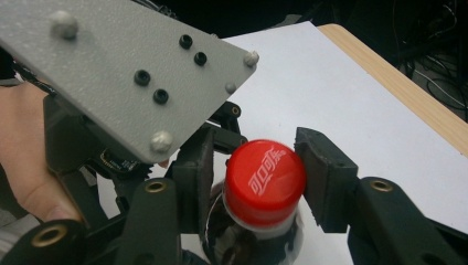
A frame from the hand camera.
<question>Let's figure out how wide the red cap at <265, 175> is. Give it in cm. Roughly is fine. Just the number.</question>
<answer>3</answer>
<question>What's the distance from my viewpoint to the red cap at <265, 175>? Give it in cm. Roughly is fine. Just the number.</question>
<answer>11</answer>
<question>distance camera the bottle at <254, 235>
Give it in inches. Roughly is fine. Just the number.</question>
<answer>4</answer>
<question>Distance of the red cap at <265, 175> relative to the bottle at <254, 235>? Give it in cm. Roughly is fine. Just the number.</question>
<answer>3</answer>
